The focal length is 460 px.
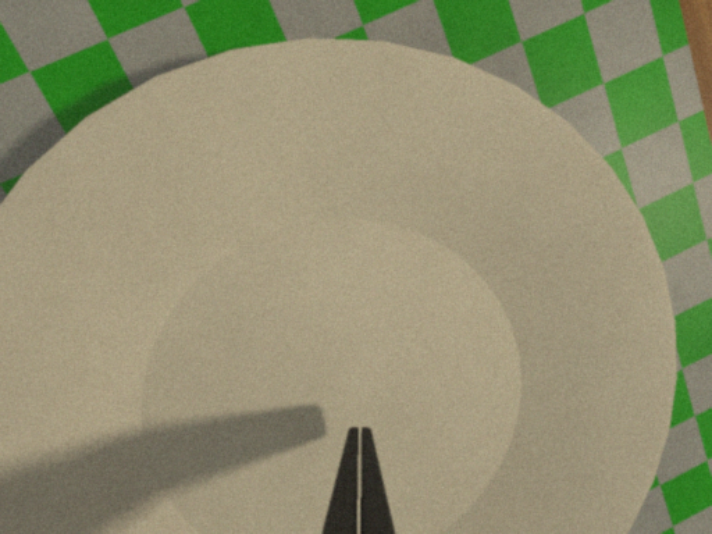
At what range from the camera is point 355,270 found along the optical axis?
0.484 feet

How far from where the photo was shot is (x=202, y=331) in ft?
0.471

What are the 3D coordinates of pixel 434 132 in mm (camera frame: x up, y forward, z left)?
(39, 133, -23)

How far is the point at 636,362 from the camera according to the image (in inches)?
6.17

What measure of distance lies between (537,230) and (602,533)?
114mm

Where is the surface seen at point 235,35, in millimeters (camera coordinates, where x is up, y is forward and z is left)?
(67, 133, 35)

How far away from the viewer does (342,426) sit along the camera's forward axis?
157mm

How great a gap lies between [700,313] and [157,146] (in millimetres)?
198

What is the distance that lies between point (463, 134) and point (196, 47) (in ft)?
0.263

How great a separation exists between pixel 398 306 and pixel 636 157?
0.321ft

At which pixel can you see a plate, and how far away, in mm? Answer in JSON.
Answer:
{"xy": [328, 306], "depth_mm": 148}

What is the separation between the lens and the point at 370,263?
0.485 ft

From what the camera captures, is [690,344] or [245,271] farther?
[690,344]

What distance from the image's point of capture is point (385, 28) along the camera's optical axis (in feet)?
0.455

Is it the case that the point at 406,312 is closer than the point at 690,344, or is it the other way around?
the point at 406,312

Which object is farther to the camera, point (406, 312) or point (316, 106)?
point (406, 312)

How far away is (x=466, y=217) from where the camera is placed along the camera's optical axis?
0.479ft

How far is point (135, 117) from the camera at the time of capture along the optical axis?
11.6 centimetres
